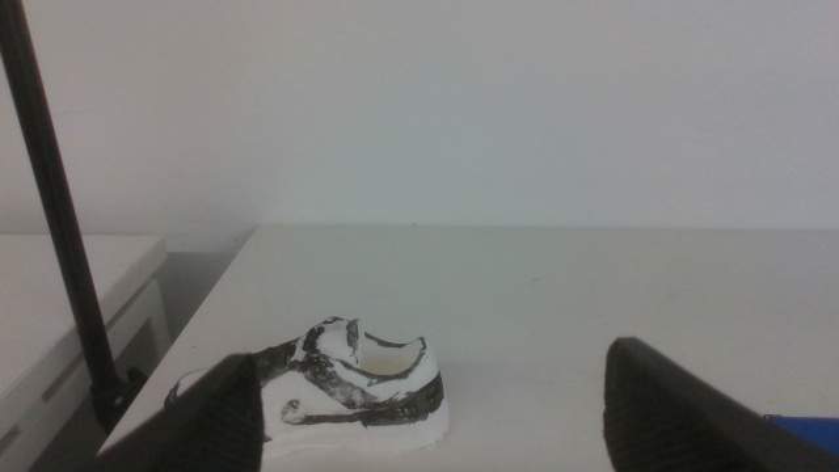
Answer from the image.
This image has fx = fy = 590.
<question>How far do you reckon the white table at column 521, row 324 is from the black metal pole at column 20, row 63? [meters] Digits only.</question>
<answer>0.411</answer>
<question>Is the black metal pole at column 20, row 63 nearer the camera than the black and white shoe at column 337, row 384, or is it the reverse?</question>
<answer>black and white shoe</answer>
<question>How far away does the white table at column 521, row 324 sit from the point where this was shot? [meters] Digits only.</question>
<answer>0.490</answer>
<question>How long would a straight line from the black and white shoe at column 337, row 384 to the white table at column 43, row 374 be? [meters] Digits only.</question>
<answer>0.255</answer>
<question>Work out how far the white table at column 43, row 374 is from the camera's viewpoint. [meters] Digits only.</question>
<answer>0.449</answer>
